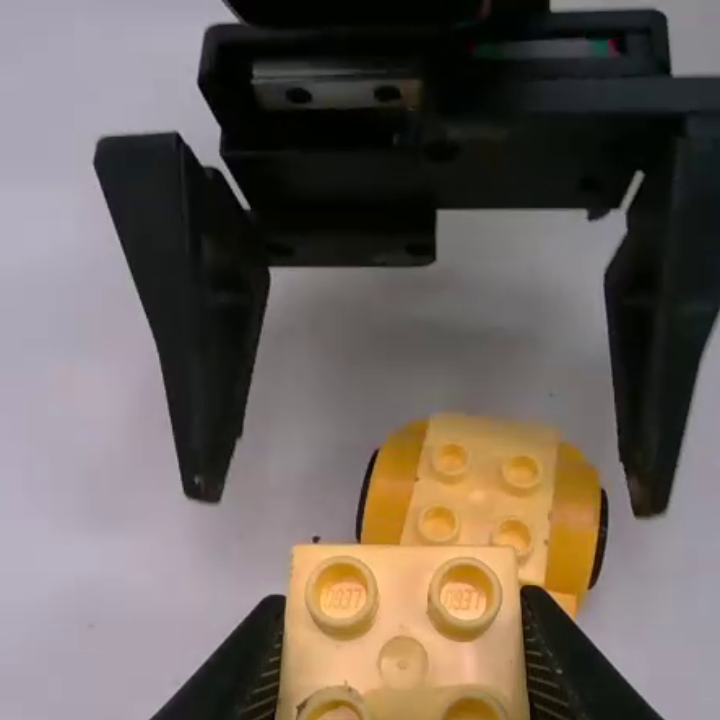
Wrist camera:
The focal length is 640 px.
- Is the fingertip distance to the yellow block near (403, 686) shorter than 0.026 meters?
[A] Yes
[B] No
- A
